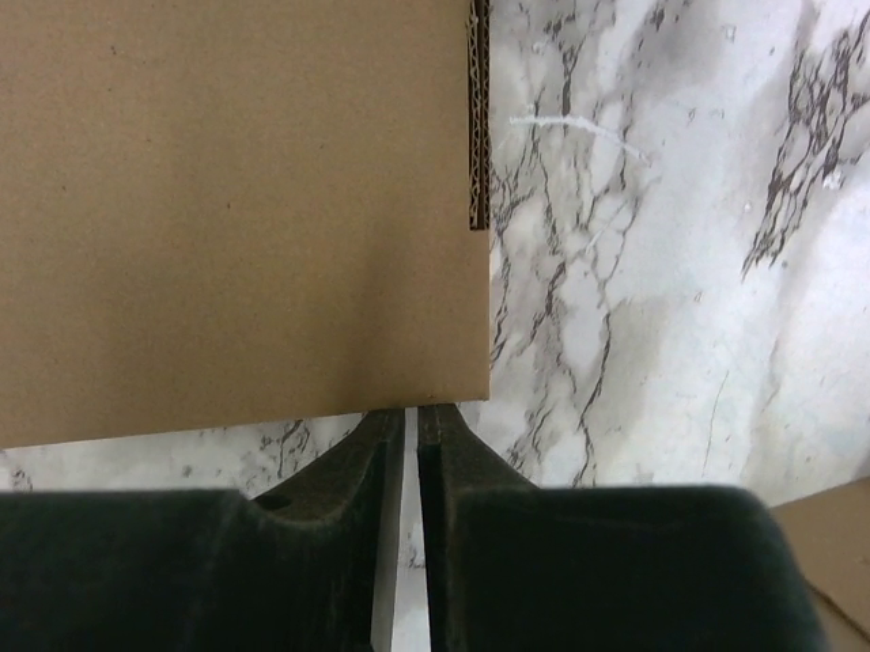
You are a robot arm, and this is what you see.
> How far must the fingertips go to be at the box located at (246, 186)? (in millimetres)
Around 70 millimetres to the box located at (246, 186).
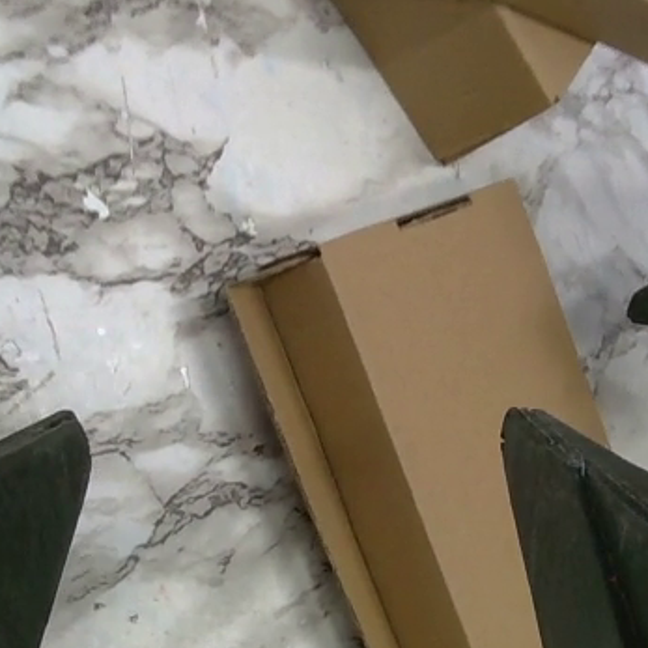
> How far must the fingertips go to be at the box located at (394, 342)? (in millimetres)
Around 94 millimetres to the box located at (394, 342).
